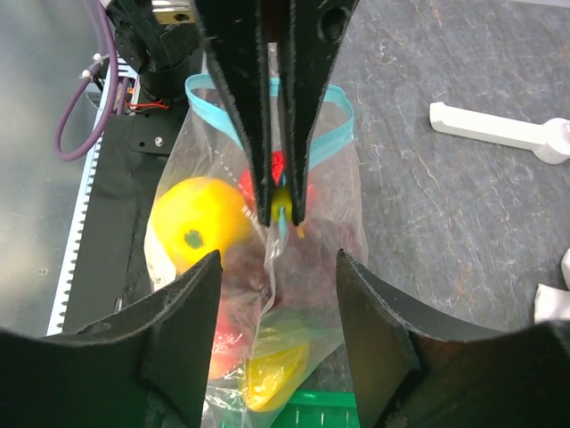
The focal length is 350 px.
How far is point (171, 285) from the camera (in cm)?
10.8
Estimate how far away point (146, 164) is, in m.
0.408
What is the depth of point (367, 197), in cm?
43.1
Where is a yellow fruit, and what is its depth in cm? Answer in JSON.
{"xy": [199, 218], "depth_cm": 23.7}
